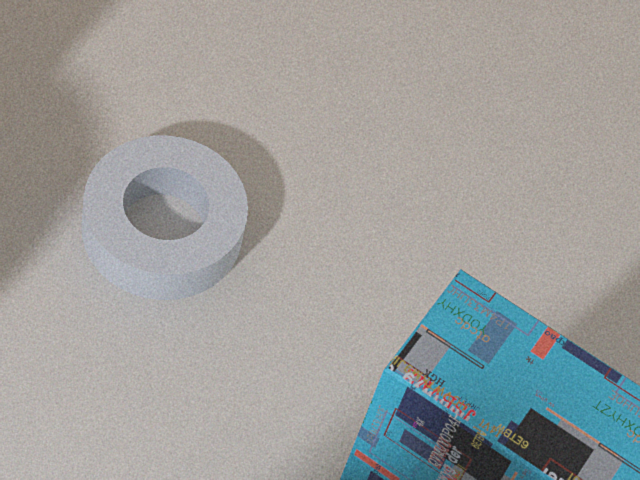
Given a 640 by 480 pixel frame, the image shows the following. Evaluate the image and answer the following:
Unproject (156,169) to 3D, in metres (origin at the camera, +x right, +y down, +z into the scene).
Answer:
(-0.061, -0.026, 0.663)

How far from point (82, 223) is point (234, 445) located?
0.103 metres

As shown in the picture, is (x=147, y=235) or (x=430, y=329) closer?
(x=430, y=329)

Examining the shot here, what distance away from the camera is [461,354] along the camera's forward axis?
0.463 meters

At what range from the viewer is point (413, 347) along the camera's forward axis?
46.2 cm

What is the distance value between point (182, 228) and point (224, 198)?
2.4 centimetres

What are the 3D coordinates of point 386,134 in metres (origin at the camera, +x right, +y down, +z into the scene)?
(0.027, -0.042, 0.710)

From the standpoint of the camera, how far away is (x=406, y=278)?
2.218ft

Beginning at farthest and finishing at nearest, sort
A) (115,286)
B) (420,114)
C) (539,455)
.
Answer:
(420,114)
(115,286)
(539,455)

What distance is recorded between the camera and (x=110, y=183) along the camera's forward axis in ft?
2.150

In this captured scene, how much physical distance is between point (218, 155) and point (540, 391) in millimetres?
240

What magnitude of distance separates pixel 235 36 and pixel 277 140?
5.3cm

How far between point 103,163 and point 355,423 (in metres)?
0.135

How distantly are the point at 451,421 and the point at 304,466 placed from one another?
0.590 ft

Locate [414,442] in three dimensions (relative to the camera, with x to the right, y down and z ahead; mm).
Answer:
(25, 54, 476)

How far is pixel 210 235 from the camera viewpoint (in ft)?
2.133

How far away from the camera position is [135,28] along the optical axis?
0.718 meters

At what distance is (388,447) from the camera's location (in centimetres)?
48.6

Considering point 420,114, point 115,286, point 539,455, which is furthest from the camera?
point 420,114

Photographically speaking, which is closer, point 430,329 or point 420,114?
point 430,329

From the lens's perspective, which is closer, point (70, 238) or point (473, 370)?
point (473, 370)

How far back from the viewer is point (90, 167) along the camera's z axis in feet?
2.232

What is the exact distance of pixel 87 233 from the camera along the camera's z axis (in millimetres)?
650
